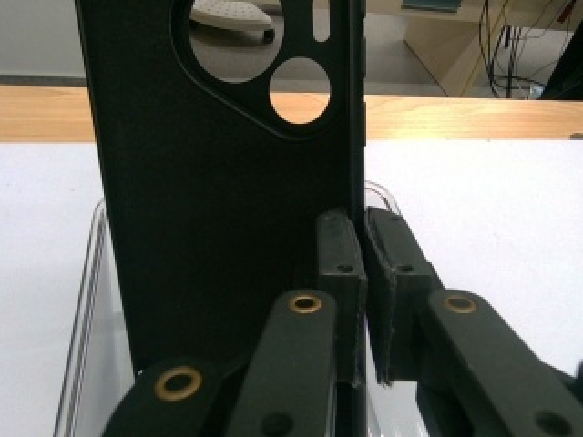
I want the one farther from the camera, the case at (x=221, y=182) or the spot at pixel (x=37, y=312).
spot at pixel (x=37, y=312)

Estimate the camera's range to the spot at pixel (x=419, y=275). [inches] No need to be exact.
3

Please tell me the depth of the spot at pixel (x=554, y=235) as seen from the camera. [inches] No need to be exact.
10

